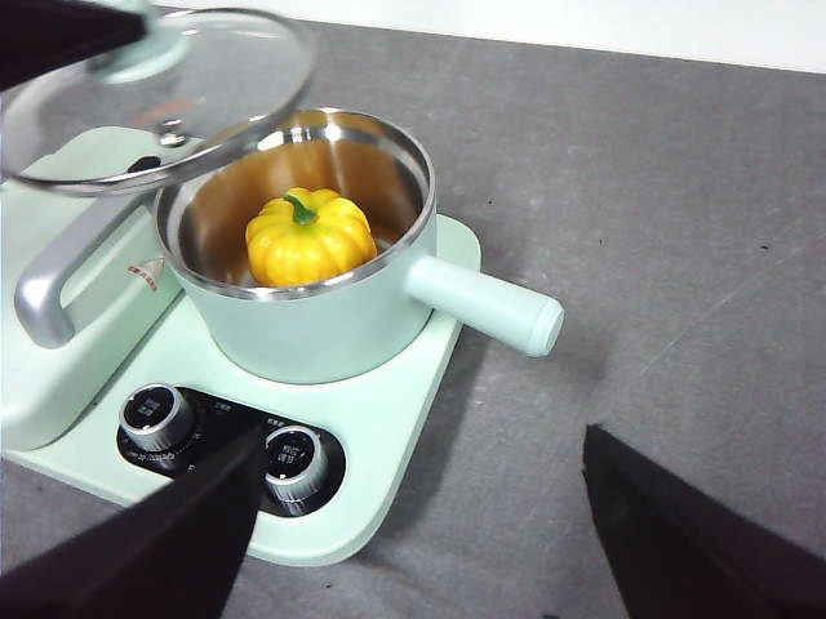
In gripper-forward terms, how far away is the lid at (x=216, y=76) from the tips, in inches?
Around 8.7 inches to go.
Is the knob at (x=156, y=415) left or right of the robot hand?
Left, judging by the image.
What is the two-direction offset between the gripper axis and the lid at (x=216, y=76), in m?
The alignment correction needed for the lid at (x=216, y=76) in gripper coordinates is 0.108 metres to the left and 0.074 metres up.
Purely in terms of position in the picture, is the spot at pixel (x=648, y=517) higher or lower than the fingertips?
In the picture, the spot at pixel (x=648, y=517) appears lower than the fingertips.
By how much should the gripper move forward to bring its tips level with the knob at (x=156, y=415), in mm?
The knob at (x=156, y=415) is 165 millimetres ahead.
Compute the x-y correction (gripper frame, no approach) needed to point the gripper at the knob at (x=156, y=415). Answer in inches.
The gripper should go 5.6 inches to the left and 3.7 inches down.
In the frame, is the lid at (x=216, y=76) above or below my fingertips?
In the frame, the lid at (x=216, y=76) is above the fingertips.
